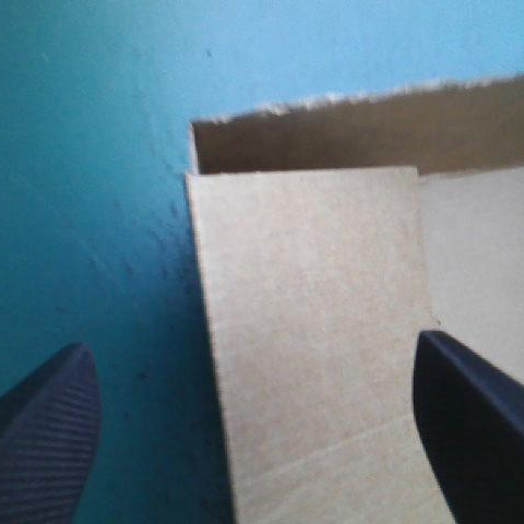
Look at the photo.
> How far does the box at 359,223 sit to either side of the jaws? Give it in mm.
right by 39
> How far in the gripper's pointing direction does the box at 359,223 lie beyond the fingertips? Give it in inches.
3.2
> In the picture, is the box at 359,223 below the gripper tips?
no
